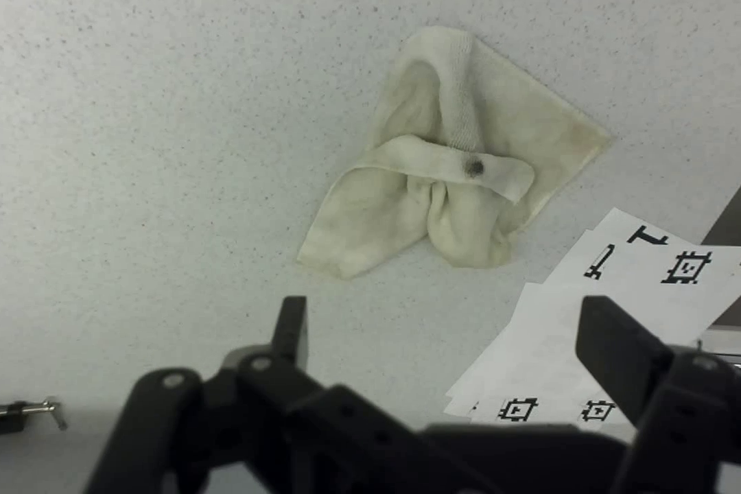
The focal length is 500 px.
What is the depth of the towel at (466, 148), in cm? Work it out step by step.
Actual size ≈ 18.7 cm
Edge pixels: (390, 257), (522, 70)
Size in the image = √((522 - 390)² + (257 - 70)²) = 229 px
Depth = focal length · actual size / size in the image = 500 · 18.7 / 229 = 40.8 cm
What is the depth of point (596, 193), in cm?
44.1
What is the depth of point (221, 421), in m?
0.112
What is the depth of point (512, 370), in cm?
57.4
